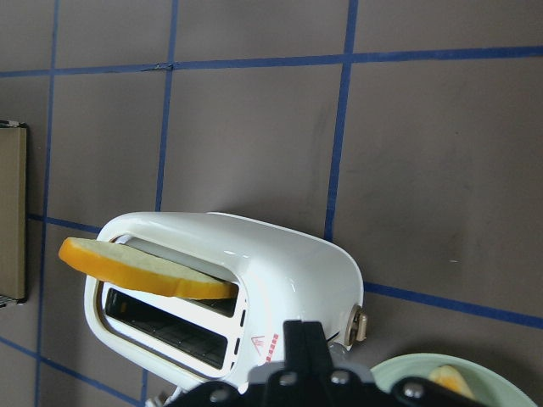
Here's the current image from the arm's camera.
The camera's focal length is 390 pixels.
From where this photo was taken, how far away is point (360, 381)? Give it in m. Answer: 0.112 m.
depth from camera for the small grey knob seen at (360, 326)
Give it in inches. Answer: 14.6 in.
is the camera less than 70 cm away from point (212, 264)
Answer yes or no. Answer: Yes.
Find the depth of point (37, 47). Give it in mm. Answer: 652 mm.
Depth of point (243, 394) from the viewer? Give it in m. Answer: 0.114 m.
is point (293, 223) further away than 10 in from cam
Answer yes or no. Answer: Yes.
